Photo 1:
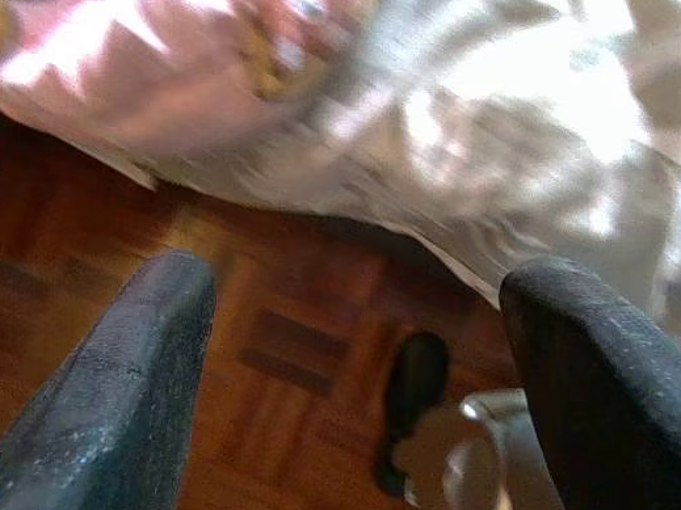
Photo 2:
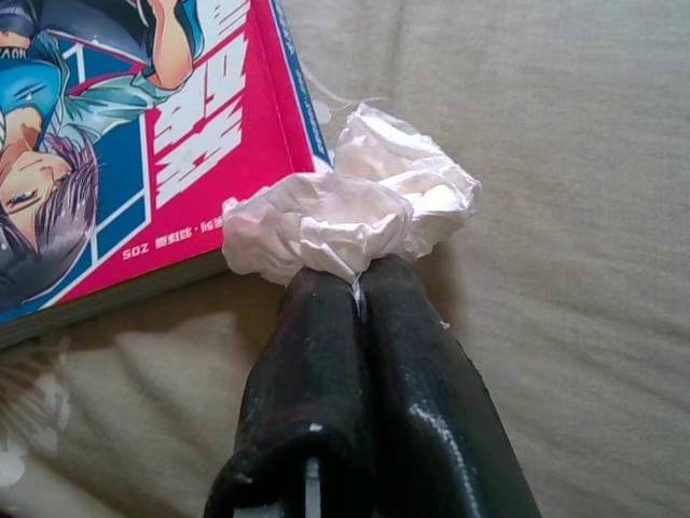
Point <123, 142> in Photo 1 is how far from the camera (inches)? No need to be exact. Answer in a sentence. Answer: Point <123, 142> in Photo 1 appears at a camera distance of 10 in.
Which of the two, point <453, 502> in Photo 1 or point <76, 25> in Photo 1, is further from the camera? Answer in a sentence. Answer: Between point <76, 25> in Photo 1 and point <453, 502> in Photo 1, the one that lies farther from the camera is point <453, 502> in Photo 1.
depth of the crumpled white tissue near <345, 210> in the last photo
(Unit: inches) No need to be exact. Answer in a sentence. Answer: From the lens, the crumpled white tissue near <345, 210> in the last photo is about 4 in away.
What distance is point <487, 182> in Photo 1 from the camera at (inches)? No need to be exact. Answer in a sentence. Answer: The distance from the camera to point <487, 182> in Photo 1 comes out to 10 in.
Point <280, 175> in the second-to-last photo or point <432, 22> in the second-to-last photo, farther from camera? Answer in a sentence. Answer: Measured from the camera, the farther of point <280, 175> in the second-to-last photo and point <432, 22> in the second-to-last photo is point <280, 175> in the second-to-last photo.
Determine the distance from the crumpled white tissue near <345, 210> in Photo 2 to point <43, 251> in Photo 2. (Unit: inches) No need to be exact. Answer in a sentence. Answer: The distance separating the crumpled white tissue near <345, 210> in Photo 2 and point <43, 251> in Photo 2 is roughly 4 in.
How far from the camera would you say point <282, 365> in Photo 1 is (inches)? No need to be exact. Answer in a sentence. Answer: The range from the camera to point <282, 365> in Photo 1 is 26 in.
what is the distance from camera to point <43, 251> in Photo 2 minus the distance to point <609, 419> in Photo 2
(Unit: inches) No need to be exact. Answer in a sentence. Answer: Along the optical axis, point <43, 251> in Photo 2 lies beyond point <609, 419> in Photo 2 by 1 in.
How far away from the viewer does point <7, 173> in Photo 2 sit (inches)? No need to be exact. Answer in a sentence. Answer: Relative to the camera, point <7, 173> in Photo 2 sits at a depth of 5 in.
